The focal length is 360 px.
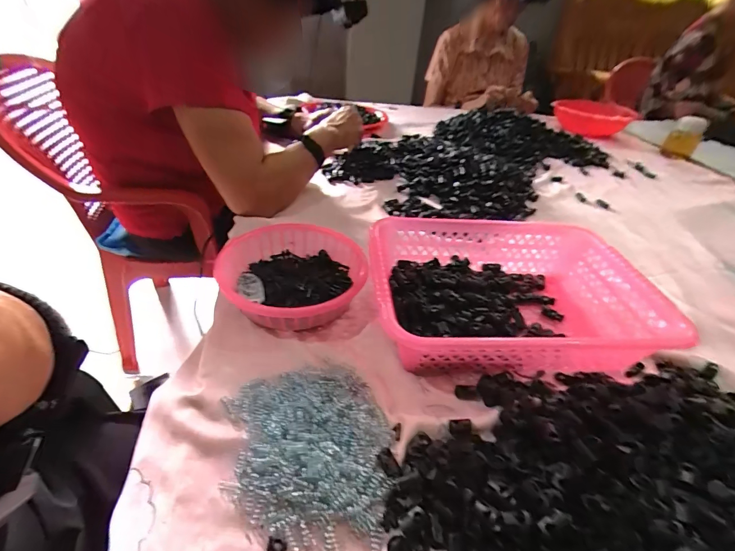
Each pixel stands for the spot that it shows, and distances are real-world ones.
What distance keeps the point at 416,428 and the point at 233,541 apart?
0.521 ft

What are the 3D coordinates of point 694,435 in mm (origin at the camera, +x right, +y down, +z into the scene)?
(264, 129, 292)

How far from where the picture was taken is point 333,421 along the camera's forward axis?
0.312 metres

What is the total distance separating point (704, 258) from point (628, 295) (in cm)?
32.3

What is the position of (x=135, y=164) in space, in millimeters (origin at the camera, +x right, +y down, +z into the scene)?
(-414, -199, 645)

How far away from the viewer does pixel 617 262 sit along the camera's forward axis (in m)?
0.445

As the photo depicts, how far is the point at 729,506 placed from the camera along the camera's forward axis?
248mm

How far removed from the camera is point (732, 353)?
43.1cm

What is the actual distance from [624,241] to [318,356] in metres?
0.575

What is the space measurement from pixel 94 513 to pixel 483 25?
1.556 meters

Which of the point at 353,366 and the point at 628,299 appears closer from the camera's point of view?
the point at 353,366

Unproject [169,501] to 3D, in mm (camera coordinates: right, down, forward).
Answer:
(-146, 166, 266)

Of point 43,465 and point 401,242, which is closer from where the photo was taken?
point 43,465

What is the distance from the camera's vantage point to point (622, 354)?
380 millimetres

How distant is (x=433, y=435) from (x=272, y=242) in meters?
0.323

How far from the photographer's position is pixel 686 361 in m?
0.408

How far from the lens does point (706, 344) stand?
439 mm

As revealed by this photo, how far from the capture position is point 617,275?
441mm

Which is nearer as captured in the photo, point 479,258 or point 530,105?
point 479,258

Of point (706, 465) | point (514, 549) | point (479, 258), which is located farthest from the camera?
point (479, 258)

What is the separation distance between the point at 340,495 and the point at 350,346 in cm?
15.1

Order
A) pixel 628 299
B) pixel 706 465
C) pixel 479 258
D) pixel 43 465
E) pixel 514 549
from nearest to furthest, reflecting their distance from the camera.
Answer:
pixel 514 549 < pixel 706 465 < pixel 43 465 < pixel 628 299 < pixel 479 258

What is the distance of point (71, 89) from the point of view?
24.35 inches
